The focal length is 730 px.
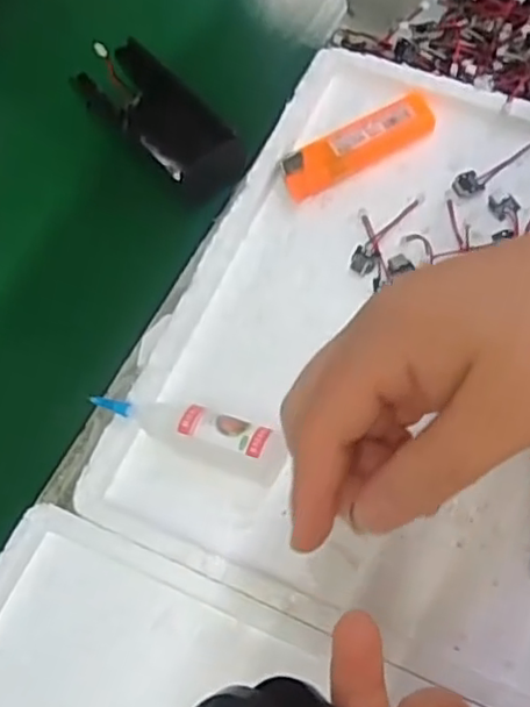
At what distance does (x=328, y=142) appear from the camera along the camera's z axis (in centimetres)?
37.5

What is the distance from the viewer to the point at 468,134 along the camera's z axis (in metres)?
0.371

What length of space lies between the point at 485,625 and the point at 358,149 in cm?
23.6

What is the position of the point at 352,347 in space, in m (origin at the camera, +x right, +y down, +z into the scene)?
(0.026, -0.001, 0.213)

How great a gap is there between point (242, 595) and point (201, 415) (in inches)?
3.12

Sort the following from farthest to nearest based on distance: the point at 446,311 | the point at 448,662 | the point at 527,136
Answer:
the point at 527,136 > the point at 448,662 > the point at 446,311

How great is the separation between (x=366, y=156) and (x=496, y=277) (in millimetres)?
194

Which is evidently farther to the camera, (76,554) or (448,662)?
(76,554)

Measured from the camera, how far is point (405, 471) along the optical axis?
0.683 ft

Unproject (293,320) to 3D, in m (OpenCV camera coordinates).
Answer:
(0.015, -0.015, 0.360)

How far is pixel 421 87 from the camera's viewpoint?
1.256ft

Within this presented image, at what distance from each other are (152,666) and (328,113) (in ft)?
0.926

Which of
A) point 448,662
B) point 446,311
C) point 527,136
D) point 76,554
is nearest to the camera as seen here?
point 446,311

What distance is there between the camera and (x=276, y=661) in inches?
11.31

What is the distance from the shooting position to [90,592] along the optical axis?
318mm

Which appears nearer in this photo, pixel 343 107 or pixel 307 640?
pixel 307 640

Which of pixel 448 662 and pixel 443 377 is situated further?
pixel 448 662

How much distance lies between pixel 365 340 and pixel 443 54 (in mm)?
261

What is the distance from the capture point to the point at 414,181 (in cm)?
37.1

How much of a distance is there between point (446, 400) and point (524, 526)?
0.124 m

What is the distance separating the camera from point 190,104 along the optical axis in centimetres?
42.8

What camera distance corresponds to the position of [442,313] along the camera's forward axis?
19.9 centimetres

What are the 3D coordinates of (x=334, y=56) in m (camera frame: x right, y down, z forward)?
(0.038, -0.152, 0.399)
